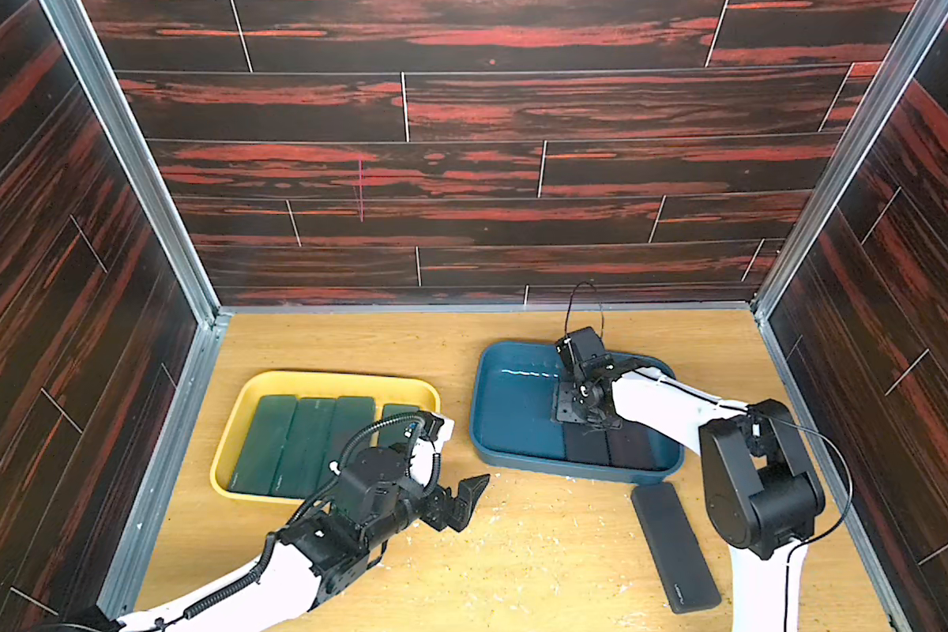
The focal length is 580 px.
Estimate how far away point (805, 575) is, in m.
0.594
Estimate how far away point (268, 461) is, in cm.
96.4
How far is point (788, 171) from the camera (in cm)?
100.7
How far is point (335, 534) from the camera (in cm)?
65.1
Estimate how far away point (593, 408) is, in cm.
78.4
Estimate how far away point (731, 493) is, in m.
0.551
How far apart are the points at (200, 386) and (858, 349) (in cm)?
118.5
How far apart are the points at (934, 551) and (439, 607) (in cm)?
70.5
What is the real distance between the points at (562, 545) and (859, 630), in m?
0.431
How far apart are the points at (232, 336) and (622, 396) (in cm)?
82.1
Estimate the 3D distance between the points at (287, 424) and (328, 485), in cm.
40.6
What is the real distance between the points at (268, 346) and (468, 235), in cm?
45.7
